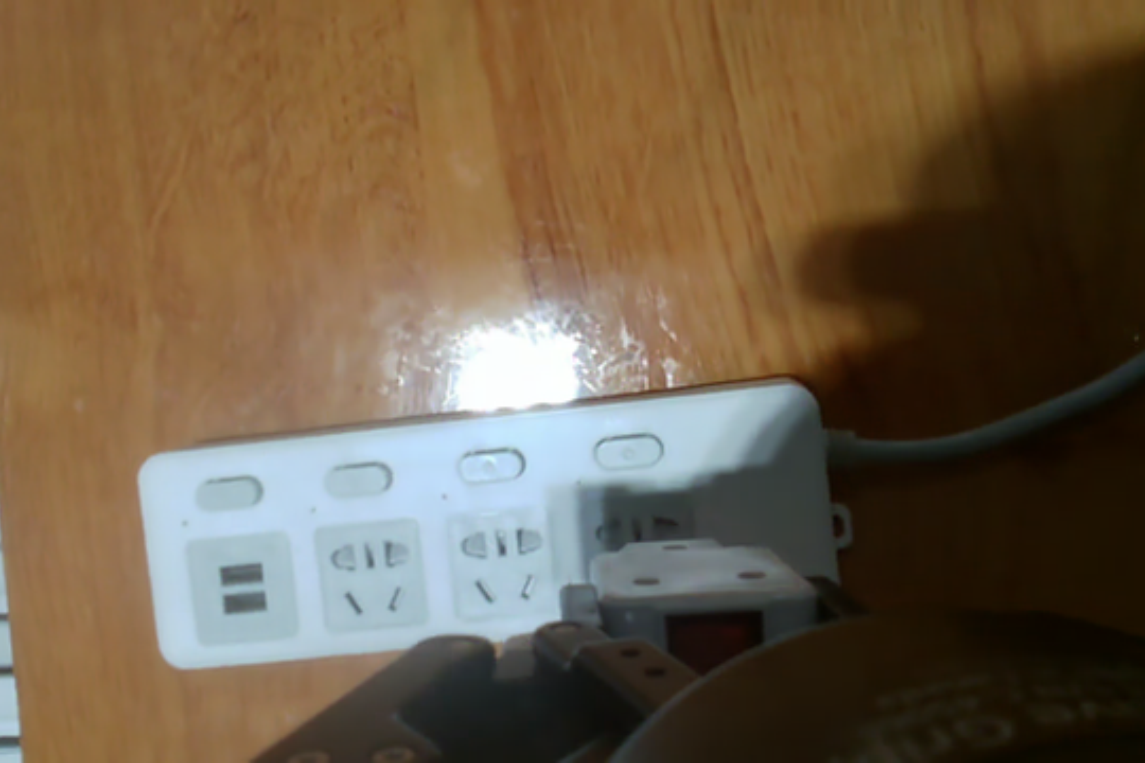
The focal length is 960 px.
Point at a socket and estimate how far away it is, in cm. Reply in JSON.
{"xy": [372, 564], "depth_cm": 29.7}
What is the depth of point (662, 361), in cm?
31.8
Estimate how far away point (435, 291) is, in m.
0.327
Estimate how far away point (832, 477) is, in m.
0.311
